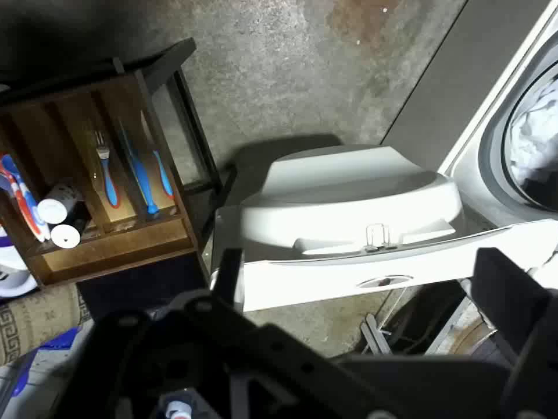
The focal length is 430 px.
How far from the camera would you say the open door seen at 306,285 is (inches)? Answer in a sentence.
The z-distance from the camera to the open door seen at 306,285 is 23.9 inches.
Could you work out the distance between the spot at 139,156 and the open door seen at 306,285 (inches)? Answer in a sentence.
A straight line from the spot at 139,156 to the open door seen at 306,285 would be 13.4 inches long.
Which is farther away in this picture, the spot at 84,131 or the spot at 482,324? Answer in a sentence.
Looking at the spot at 84,131 and the spot at 482,324, the one further back is the spot at 482,324.
How far does the spot at 346,391 lie from the point of view of this shot (inches)? Answer in a sentence.
Judging by eye, the spot at 346,391 is 3.0 inches from the camera.
what's the real distance the spot at 330,346 to the spot at 84,131
Answer in inches. Answer in a sentence.
The Euclidean distance from the spot at 330,346 to the spot at 84,131 measures 65.0 inches.
